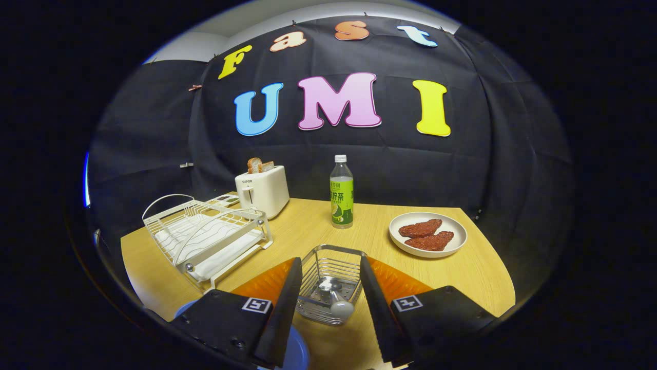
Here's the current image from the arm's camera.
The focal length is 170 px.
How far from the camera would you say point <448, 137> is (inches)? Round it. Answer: 22
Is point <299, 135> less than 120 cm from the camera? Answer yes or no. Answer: yes
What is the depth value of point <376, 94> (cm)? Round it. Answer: 56
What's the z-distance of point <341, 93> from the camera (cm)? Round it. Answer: 58
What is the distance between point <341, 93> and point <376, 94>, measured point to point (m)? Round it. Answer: 0.14
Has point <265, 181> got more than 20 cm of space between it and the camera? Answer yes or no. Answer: yes
